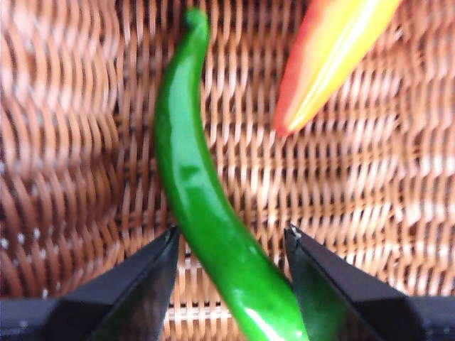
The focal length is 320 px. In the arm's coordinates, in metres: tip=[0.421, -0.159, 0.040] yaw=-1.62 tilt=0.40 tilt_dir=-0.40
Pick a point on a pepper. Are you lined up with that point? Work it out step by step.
Pepper: at (207, 206)
Going straight down, the gripper lands at: (232, 236)
Gap right in the image ≈ -0.012 m
Gap up in the image ≈ 0.013 m
Image right, in the arm's axes = (cos(yaw), sin(yaw)) = (cos(-1.62), sin(-1.62)) = (-0.049, -0.999)
Image up, in the arm's axes = (-sin(yaw), cos(yaw)) = (0.999, -0.049)
Move = gap right × image right + gap up × image up = -0.012 × (-0.049, -0.999) + 0.013 × (0.999, -0.049) = (0.014, 0.011) m
Goal = tip + move = (0.421, -0.159) + (0.014, 0.011) = (0.435, -0.148) m
Distance to move = √(0.014² + 0.011²) = 0.018 m
Lined up (within 0.02 m)? 0.018 < 0.02, so yes
